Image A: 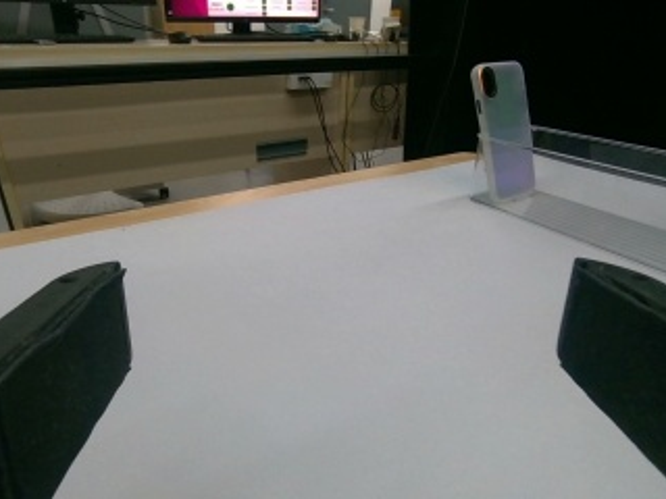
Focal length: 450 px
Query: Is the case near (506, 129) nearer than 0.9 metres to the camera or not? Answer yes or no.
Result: yes
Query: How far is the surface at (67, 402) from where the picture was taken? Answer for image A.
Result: 0.067 metres
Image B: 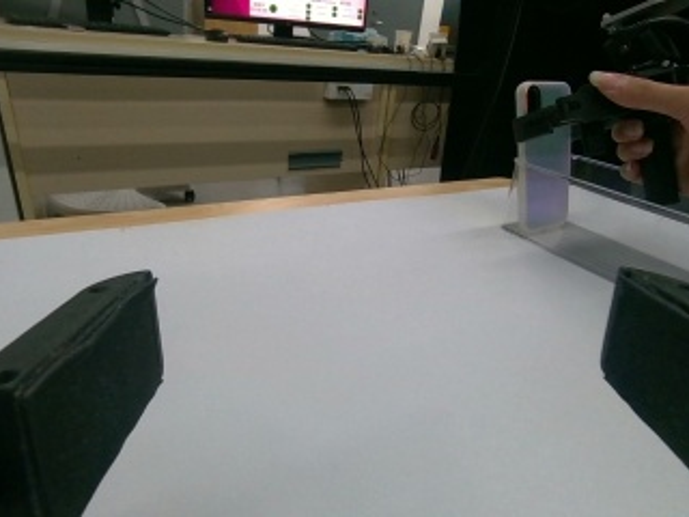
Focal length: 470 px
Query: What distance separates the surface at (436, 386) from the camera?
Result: 0.255 metres
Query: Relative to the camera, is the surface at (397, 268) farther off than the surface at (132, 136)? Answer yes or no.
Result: no
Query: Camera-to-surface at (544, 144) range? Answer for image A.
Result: 0.519 metres
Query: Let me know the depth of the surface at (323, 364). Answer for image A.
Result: 0.258 metres
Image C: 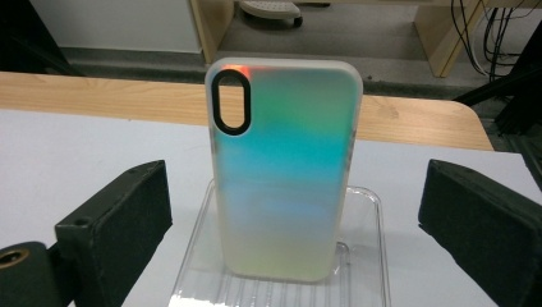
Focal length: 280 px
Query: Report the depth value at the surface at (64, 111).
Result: 0.358 metres
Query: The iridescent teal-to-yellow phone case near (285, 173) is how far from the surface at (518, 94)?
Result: 1.266 metres
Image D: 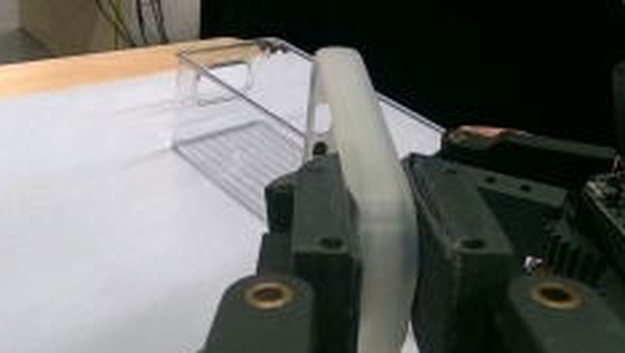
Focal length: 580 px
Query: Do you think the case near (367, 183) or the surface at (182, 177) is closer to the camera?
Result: the case near (367, 183)
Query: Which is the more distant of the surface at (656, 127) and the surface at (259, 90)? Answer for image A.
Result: the surface at (259, 90)
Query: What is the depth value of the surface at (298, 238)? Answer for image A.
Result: 0.415 metres
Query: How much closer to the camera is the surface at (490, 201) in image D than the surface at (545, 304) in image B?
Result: 0.181 metres
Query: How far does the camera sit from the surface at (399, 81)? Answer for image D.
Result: 1.380 metres
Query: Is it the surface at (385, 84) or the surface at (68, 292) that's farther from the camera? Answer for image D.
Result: the surface at (385, 84)
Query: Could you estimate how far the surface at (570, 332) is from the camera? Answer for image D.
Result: 0.061 metres
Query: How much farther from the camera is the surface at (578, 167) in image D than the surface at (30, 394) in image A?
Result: 0.133 metres
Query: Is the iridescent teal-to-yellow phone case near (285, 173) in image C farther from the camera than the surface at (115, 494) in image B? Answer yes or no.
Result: no
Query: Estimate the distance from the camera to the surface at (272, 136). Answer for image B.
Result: 1.539 metres
